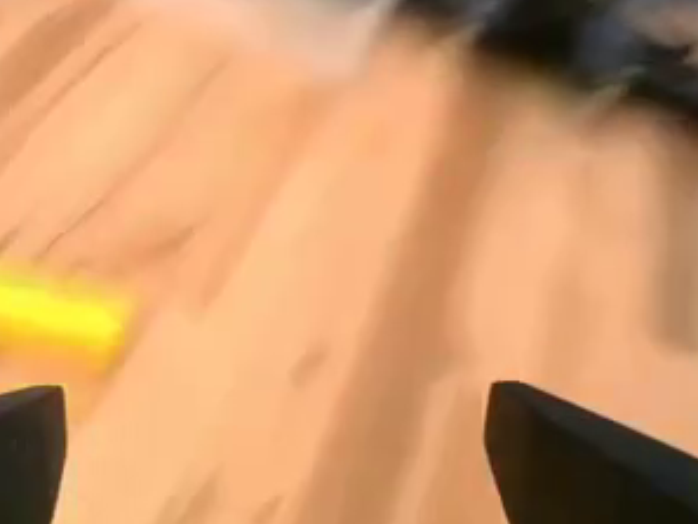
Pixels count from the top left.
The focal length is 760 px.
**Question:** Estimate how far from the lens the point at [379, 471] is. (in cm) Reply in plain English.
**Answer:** That's 33.1 centimetres.

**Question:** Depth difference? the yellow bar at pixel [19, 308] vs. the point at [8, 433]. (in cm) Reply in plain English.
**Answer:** by 22.4 centimetres

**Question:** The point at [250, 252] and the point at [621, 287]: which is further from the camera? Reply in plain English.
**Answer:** The point at [621, 287] is farther.

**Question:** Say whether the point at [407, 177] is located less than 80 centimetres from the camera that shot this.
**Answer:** yes

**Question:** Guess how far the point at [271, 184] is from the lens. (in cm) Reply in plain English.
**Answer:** About 42.4 centimetres from the camera.

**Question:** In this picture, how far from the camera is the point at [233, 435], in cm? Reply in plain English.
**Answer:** 31.8 centimetres.

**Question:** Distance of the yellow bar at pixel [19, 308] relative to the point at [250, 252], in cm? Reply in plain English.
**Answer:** Somewhere around 12.3 centimetres.

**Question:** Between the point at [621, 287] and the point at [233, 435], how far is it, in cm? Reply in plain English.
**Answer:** ~24.7 centimetres

